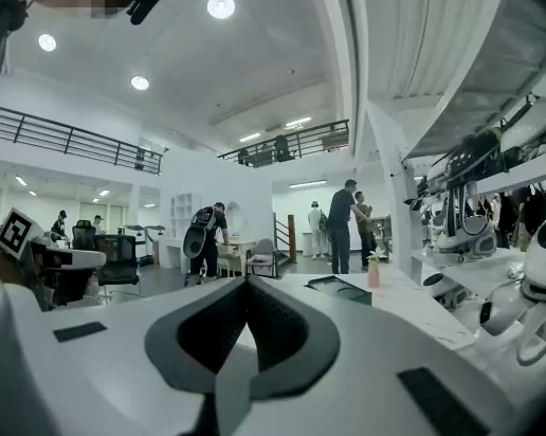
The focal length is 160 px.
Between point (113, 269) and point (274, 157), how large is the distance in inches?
196.10

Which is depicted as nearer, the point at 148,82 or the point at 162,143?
the point at 148,82

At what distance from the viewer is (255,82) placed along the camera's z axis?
4376mm

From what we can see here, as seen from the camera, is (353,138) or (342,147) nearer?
(353,138)

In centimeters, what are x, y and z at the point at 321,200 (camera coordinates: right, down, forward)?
(162.4, -56.8, 531.8)

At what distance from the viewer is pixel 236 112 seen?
19.047 feet

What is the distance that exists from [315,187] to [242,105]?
14.407 feet

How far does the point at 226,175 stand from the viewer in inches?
135.14

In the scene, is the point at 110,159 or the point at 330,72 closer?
the point at 110,159

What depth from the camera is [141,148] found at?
13.384 ft

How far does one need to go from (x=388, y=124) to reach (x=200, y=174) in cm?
396.1

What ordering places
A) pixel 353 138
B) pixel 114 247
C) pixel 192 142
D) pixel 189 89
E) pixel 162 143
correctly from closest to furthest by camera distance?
1. pixel 114 247
2. pixel 353 138
3. pixel 189 89
4. pixel 162 143
5. pixel 192 142

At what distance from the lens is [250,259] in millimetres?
2668

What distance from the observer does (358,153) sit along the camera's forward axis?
3235 mm

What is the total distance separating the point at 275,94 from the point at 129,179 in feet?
19.76

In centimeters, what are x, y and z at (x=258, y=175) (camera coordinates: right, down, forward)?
(-28.4, -87.8, 318.6)

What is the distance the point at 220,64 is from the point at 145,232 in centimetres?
558.3

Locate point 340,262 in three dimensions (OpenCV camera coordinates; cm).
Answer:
(125.3, 84.2, 290.0)

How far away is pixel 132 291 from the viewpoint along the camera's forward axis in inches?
75.79

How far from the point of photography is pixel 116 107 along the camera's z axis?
10.627ft

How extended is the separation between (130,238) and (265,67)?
18.834 ft

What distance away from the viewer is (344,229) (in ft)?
9.36

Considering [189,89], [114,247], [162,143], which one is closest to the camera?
[114,247]
